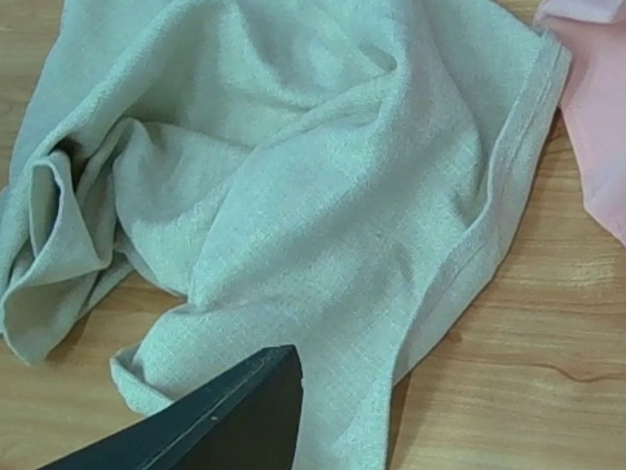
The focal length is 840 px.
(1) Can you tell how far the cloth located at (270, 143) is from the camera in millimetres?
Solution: 418
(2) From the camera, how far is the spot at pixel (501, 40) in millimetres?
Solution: 399
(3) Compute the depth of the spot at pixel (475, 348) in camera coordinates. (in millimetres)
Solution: 351
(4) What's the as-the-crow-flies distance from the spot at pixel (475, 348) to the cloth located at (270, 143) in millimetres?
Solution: 144
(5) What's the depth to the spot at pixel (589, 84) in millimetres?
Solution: 365
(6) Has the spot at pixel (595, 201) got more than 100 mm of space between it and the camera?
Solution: Yep.
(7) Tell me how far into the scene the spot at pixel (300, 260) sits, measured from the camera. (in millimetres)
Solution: 363
